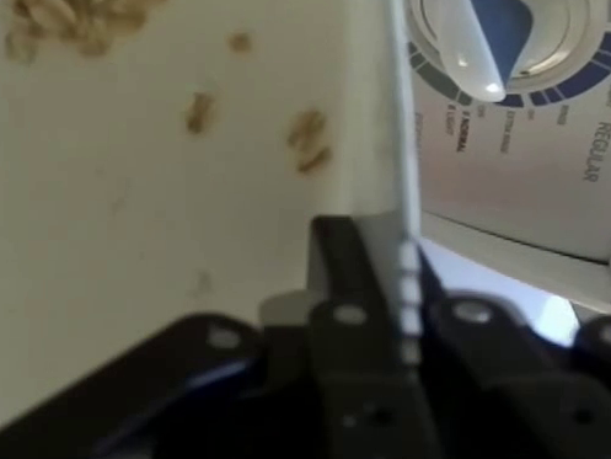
[INFO] camera range to the point at [3, 182]: 197 mm.
[INFO] range to the point at [518, 359]: 121 mm.
[INFO] more remote of the point at [467, 149] and the point at [319, 345]: The point at [467, 149].
[INFO] the point at [169, 80] vs the point at [464, 160] closest: The point at [169, 80].
[INFO] Distance (the point at [319, 345], the point at [518, 359]): 25 mm.
[INFO] the point at [105, 145] camera depth: 197 mm.
